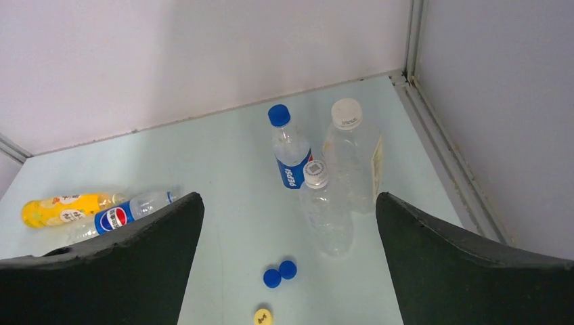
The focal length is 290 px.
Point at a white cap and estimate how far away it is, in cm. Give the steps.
Position in the image: (345, 111)
Opposite edges: (347, 98), (347, 129)
Apparent size = 129 − 98 = 31 px
Physical size ≈ 4.3 cm
Distance = focal length × physical size / apparent size = 290 × 4.3 / 31 = 40.2 cm
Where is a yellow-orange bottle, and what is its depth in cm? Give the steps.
Position in the image: (53, 211)
Opposite edges: (71, 195), (75, 219)
Apparent size = √((75 − 71)² + (219 − 195)²) = 24 px
Physical size ≈ 5.5 cm
Distance = focal length × physical size / apparent size = 290 × 5.5 / 24 = 66.5 cm
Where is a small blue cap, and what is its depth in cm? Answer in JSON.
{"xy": [288, 267], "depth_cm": 50.1}
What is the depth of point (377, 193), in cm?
54.5
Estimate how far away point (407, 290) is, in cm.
10.8
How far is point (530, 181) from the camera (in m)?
0.436
